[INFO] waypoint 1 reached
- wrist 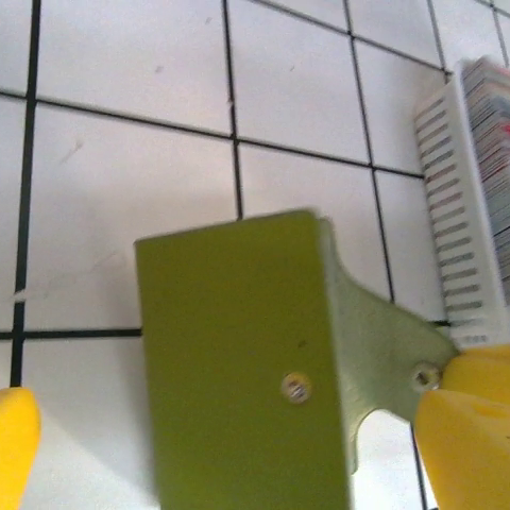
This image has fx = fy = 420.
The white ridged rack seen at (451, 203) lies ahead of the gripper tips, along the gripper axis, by 0.185 meters.
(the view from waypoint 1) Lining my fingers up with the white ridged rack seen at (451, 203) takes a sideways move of 0.144 meters to the right.
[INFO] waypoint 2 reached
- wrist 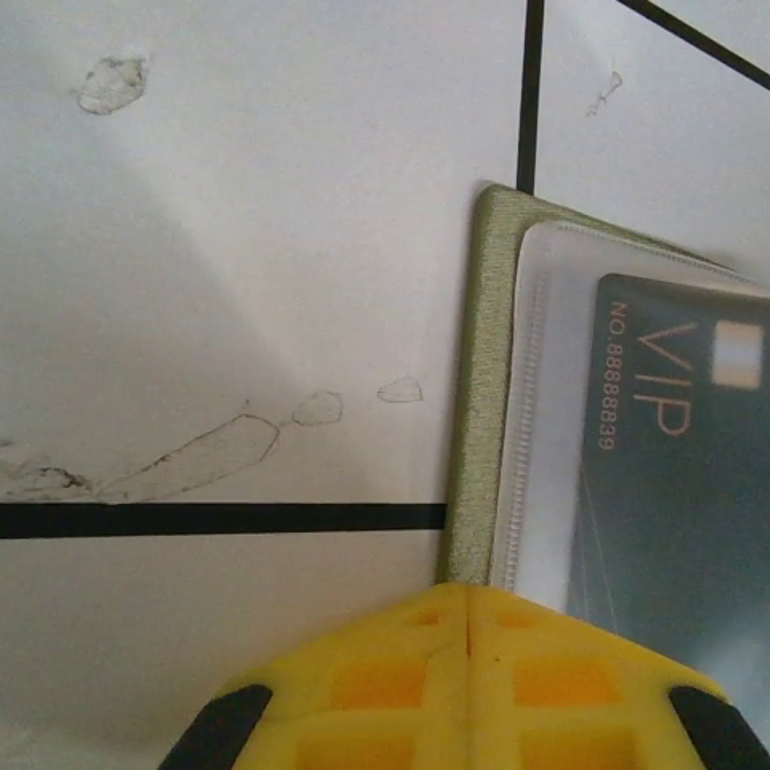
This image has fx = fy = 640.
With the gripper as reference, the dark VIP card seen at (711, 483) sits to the right.
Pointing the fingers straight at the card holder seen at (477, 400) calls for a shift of 0.002 meters to the right and 0.027 meters up.
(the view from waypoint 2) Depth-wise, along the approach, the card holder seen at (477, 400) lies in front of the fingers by 0.018 meters.
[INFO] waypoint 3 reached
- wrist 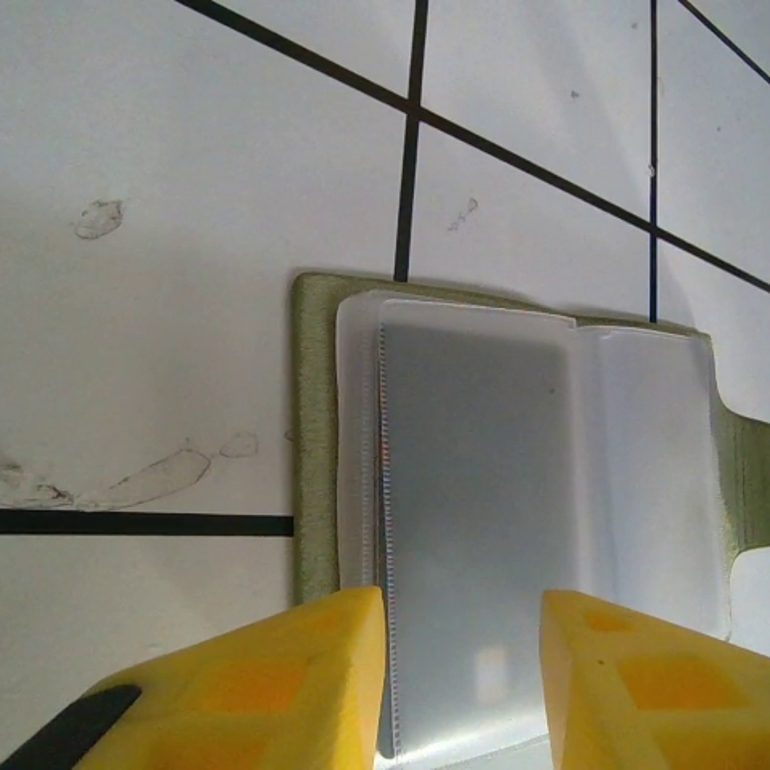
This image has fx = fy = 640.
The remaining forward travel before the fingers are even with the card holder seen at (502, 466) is 0.054 meters.
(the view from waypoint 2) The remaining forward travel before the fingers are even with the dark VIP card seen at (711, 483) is 0.024 meters.
